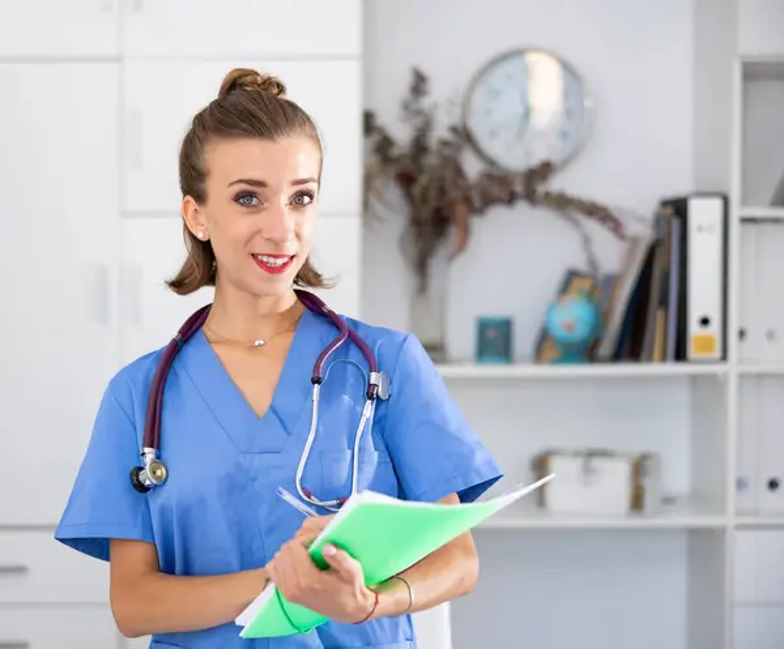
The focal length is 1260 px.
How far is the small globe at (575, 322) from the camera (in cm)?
294.9
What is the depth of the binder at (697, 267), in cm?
287.7
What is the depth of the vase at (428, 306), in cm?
301.0
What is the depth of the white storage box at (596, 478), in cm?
293.4
